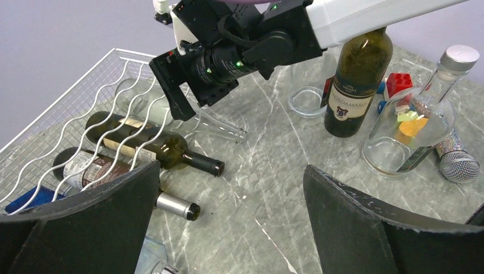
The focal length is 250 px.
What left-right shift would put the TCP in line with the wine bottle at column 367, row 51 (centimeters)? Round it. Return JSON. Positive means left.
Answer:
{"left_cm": -19}
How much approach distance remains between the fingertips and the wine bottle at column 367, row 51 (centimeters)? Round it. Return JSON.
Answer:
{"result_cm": 24}
